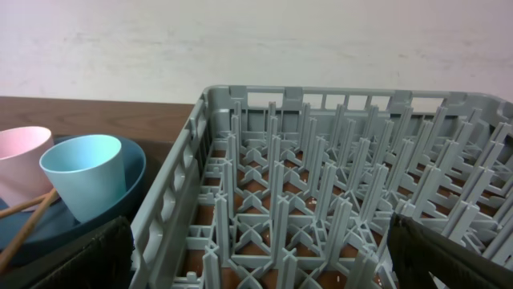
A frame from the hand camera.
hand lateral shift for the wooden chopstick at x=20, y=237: Left: 20.0 centimeters.
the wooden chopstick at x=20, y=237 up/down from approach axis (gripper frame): Down: 9.3 centimeters.
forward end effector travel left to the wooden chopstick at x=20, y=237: 9.4 centimeters.
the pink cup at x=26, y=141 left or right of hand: Left.
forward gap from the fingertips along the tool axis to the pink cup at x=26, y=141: 20.8 centimeters.
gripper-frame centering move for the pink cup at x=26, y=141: Left: 27.5 centimeters; down: 5.5 centimeters.
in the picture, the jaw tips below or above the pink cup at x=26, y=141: Below.
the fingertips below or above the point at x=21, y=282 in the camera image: Above.
